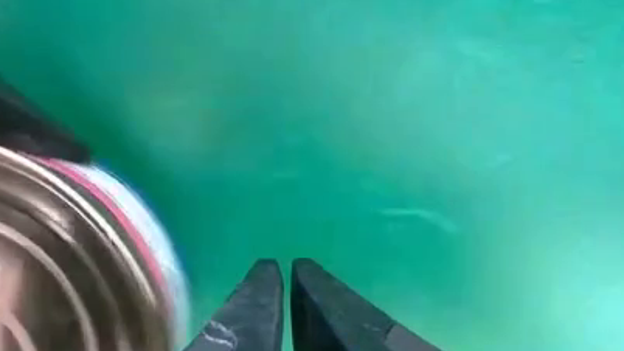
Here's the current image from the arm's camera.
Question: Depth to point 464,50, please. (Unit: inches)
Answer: around 5 inches

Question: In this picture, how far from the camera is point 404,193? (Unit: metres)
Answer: around 0.14 metres

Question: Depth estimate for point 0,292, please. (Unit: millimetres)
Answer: around 97 millimetres

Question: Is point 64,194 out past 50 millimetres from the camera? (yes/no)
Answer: yes

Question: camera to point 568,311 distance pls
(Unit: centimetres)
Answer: around 14 centimetres

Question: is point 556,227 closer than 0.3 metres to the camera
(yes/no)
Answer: yes

